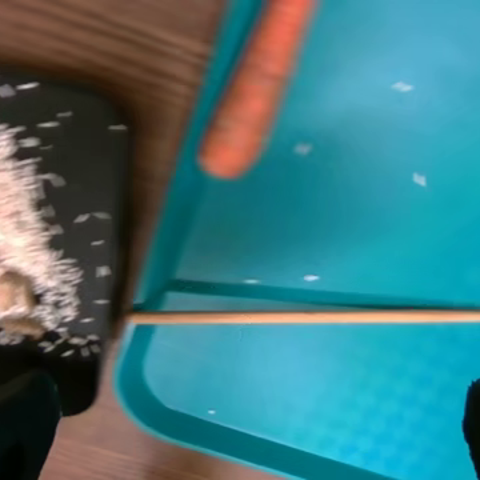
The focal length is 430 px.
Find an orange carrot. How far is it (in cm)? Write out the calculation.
Pixel: (244, 115)
Edges: (234, 75), (282, 95)
Size in the image = √((282 − 234)² + (95 − 75)²) = 52 px
Physical size ≈ 2.3 cm
Distance from the camera = focal length × physical size ÷ size in the image = 430 × 2.3 ÷ 52 = 19.0 cm
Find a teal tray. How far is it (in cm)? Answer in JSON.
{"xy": [470, 174], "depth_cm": 22.8}
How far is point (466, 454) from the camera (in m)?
0.302
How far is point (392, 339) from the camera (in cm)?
26.8
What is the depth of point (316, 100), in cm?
21.7
